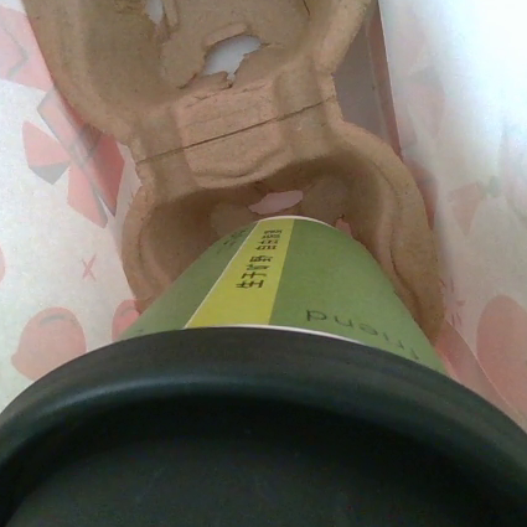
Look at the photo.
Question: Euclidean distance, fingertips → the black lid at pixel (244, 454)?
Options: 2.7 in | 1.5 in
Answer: 1.5 in

